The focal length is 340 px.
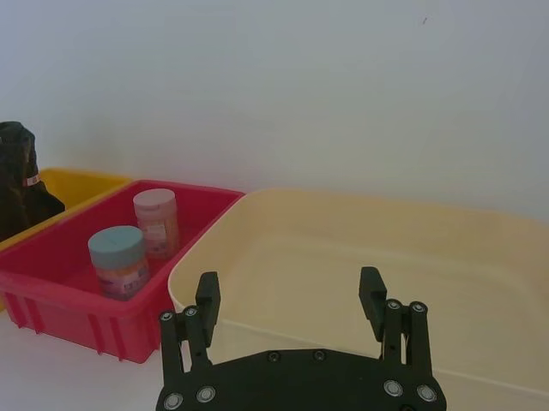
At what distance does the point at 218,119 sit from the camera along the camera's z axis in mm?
460

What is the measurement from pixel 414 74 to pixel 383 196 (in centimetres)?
15.2

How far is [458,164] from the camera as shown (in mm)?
394

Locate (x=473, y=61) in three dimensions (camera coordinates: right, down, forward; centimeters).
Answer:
(20.5, -15.0, 34.6)

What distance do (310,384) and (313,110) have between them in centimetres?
36.2

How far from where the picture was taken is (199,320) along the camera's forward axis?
144mm

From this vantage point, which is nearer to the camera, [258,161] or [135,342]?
[135,342]

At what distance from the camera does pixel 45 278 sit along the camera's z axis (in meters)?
0.365

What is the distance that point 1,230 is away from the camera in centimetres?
42.9

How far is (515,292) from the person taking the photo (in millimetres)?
374

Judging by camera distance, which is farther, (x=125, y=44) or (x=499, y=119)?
(x=125, y=44)

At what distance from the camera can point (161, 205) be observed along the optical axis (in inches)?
15.68

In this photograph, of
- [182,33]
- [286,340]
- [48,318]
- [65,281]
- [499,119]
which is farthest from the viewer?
[182,33]

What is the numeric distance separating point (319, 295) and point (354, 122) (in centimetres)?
21.0

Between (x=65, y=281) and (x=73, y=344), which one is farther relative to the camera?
(x=65, y=281)

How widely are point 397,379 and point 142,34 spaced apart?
1.580 ft

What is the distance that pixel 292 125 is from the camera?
1.428 feet

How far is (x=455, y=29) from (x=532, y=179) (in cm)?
18.6

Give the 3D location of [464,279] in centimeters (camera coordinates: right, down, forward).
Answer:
(22.3, 8.8, 39.6)

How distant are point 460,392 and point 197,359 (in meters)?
0.156

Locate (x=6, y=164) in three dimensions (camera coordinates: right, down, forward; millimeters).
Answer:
(-342, -52, 423)

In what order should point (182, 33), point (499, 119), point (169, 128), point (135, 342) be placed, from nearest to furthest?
point (135, 342) → point (499, 119) → point (182, 33) → point (169, 128)

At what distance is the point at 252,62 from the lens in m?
0.414
